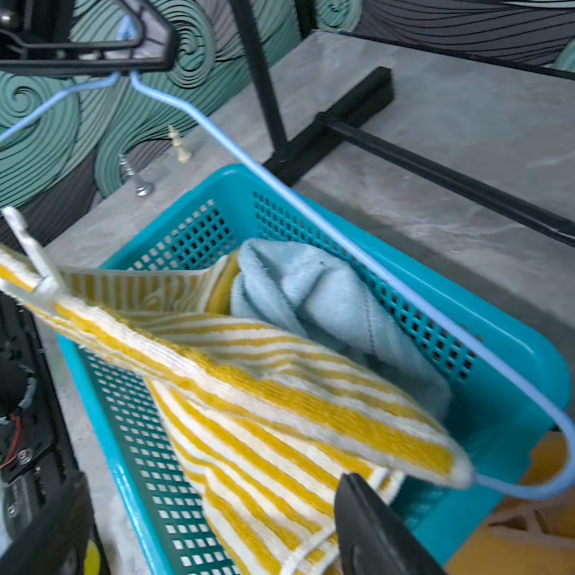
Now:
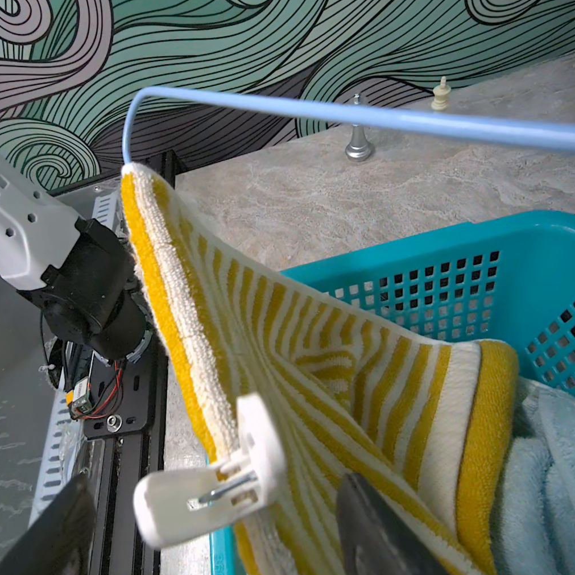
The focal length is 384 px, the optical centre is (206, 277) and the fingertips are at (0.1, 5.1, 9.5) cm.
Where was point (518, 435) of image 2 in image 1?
[236, 274]
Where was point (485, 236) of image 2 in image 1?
[198, 194]
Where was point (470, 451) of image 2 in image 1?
[215, 292]
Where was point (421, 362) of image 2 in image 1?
[194, 275]
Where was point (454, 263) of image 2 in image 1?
[191, 217]
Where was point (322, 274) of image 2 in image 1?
[120, 257]
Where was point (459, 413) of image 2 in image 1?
[212, 282]
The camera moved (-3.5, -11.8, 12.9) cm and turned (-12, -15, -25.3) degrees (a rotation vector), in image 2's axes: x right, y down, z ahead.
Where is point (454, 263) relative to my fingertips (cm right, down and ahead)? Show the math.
Same point in image 1: (191, 217)
Lens distortion: small
Corrected for the turn = (191, 217) rotated by (12, 15, 25.3) degrees = (341, 152)
Parallax in x = 341 − 454 = -113 px
Pixels from centre = 341 − 206 = 135 px
Depth = (focal length × move right − pixels from centre × move ahead) / parallax = (384 × (-3.5) − 135 × 12.9) / (-113) = (-1344 − 1741.5) / (-113) = -3085.5 / (-113) = 27.3 cm
Right of the camera = (x − centre x) × depth / focal length = (454 − 206) × 27.3 / 384 = 17.6 cm
Down from the camera = (y − centre y) × depth / focal length = (263 − 277) × 27.3 / 384 = -1.0 cm
From the fingertips = (right, down, depth) − fingertips = (17.6, -1.0, 27.3) − (0.1, 5.1, 9.5) = (17.5, -6.1, 17.8) cm
Between the fingers? no
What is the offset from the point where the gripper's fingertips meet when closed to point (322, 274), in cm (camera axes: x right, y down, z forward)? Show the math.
Same point in image 1: (120, 257)
Lens distortion: small
Corrected for the turn = (120, 257) rotated by (12, 15, 25.3) degrees = (253, 164)
Parallax in y = 164 − 274 = -110 px
Pixels from centre = 164 − 277 = -113 px
Depth = (focal length × move down − pixels from centre × move ahead) / parallax = (384 × (-11.8) − (-113) × 12.9) / (-110) = (-4531.2 − (-1457.7)) / (-110) = -3073.5 / (-110) = 27.9 cm
Right of the camera = (x − centre x) × depth / focal length = (322 − 206) × 27.9 / 384 = 8.4 cm
Down from the camera = (y − centre y) × depth / focal length = (274 − 277) × 27.9 / 384 = -0.2 cm
From the fingertips = (right, down, depth) − fingertips = (8.4, -0.2, 27.9) − (0.1, 5.1, 9.5) = (8.3, -5.3, 18.4) cm
Between the fingers? no
